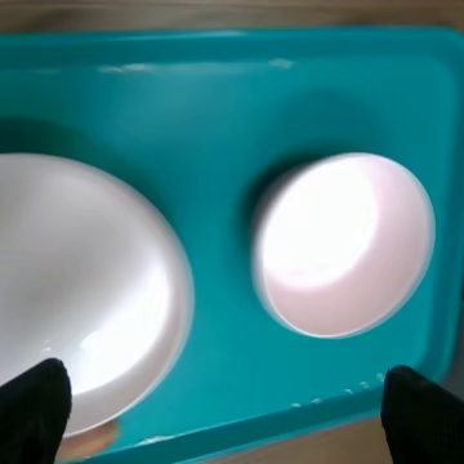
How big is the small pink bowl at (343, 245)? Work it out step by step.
Actual size ≈ 12.5 cm
Edge pixels: (333, 154), (353, 334)
Size in pixels = √((353 − 333)² + (334 − 154)²) = 181 px
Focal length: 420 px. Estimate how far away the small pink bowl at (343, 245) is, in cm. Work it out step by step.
Depth = focal length × actual size ÷ size in pixels = 420 × 12.5 ÷ 181 = 29.0 cm
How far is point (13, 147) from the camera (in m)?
0.236
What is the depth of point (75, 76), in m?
0.233
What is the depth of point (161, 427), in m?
0.322
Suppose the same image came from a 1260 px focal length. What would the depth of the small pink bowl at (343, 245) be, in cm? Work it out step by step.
Depth = focal length × actual size ÷ size in pixels = 1260 × 12.5 ÷ 181 = 87.0 cm
